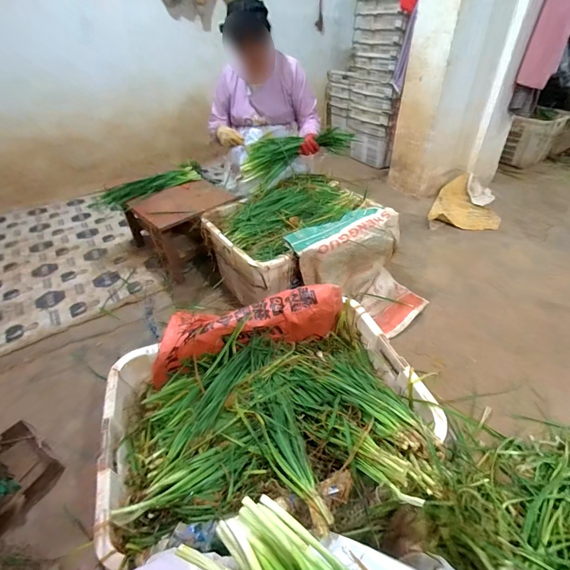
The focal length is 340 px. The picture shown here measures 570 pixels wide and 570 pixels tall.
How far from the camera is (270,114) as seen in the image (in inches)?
69.22

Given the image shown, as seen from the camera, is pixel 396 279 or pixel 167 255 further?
pixel 167 255

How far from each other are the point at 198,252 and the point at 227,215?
0.287m

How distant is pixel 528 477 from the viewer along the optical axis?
0.925m

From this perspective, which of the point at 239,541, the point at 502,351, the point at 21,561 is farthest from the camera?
the point at 502,351

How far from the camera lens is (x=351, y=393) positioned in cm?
73.7

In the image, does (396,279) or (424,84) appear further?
(424,84)

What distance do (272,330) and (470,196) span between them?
1937 millimetres

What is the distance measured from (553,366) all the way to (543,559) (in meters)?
0.683

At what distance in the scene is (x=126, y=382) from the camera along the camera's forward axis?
87.9cm

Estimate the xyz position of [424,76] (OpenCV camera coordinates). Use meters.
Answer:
(0.833, -1.246, 2.024)

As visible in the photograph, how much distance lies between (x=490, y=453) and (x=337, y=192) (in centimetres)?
113.0

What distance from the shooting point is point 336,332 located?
1.042m

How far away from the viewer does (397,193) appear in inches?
92.91

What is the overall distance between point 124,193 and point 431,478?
1.741m

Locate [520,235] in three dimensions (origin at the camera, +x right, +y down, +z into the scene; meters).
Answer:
(1.379, -0.291, 1.986)

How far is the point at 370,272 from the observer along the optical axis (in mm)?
1513

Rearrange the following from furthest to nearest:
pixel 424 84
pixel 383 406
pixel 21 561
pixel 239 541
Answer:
pixel 424 84 > pixel 21 561 > pixel 383 406 > pixel 239 541

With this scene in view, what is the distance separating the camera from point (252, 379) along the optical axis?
912 millimetres

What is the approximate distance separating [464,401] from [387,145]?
7.062 ft

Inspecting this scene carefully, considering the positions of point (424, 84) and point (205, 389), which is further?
point (424, 84)

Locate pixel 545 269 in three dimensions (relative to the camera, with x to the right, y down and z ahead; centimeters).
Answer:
(130.3, -7.7, 169.5)

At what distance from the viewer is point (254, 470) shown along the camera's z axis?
0.697 meters
